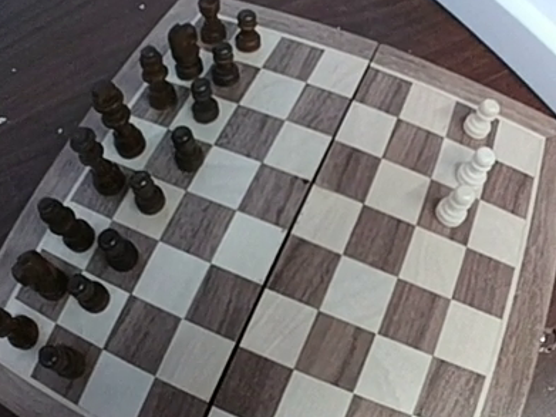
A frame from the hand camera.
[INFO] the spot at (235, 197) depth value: 24.8cm
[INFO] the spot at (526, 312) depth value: 22.1cm
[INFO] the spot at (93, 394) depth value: 20.5cm
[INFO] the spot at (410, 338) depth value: 21.6cm
